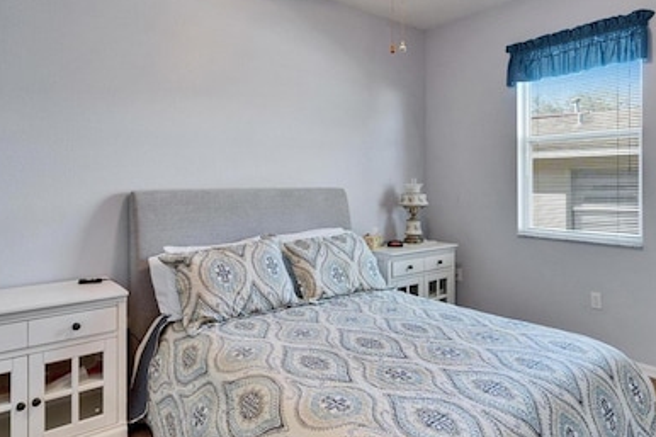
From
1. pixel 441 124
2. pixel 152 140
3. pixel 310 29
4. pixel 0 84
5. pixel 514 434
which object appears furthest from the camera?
pixel 441 124

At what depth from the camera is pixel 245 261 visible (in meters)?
2.51

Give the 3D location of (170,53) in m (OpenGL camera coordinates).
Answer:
(-0.95, 1.01, -2.88)

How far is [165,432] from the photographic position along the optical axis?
222cm

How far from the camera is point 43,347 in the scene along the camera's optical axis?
2.19 metres

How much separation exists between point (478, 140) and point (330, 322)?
7.57 feet

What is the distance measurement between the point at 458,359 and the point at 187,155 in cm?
204

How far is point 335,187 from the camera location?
11.9ft

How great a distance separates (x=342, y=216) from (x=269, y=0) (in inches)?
64.0

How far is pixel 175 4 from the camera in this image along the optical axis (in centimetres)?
288

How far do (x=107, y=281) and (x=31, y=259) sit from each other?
374 millimetres

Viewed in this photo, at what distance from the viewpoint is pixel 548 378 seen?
1.62 metres

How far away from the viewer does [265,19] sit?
10.6 ft

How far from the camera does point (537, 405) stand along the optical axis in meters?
1.50

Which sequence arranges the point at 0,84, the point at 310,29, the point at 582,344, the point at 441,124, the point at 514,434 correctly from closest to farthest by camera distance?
1. the point at 514,434
2. the point at 582,344
3. the point at 0,84
4. the point at 310,29
5. the point at 441,124

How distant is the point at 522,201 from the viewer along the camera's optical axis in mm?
3606

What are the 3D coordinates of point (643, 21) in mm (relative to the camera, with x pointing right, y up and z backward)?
(1987, 1243, -2746)

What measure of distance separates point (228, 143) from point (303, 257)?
0.98 meters

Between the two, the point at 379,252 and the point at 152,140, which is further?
the point at 379,252

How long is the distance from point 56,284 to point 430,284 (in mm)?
2563

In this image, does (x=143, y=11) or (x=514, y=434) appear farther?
(x=143, y=11)

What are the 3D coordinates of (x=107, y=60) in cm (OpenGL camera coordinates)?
(-123, 90, -269)

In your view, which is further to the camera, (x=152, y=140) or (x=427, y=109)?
(x=427, y=109)
